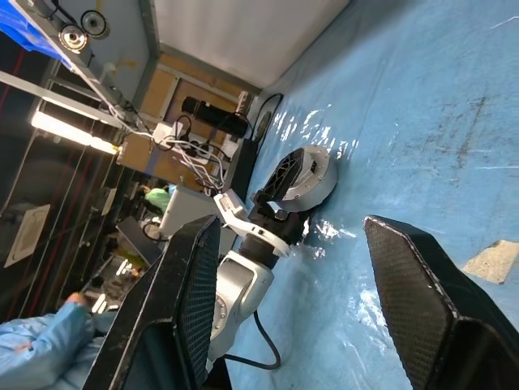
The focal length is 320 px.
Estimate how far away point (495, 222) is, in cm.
18.2
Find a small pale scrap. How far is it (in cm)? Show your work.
Location: (492, 264)
Opposite edges: (482, 277), (504, 241)
Span in the image = sqrt((504 - 482)**2 + (277 - 241)**2) = 42 px
Real span ~ 2.3 cm
Depth = focal length * real span / span in the image = 320 * 2.3 / 42 = 17.5 cm
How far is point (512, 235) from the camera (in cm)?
17.1
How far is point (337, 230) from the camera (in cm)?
34.2
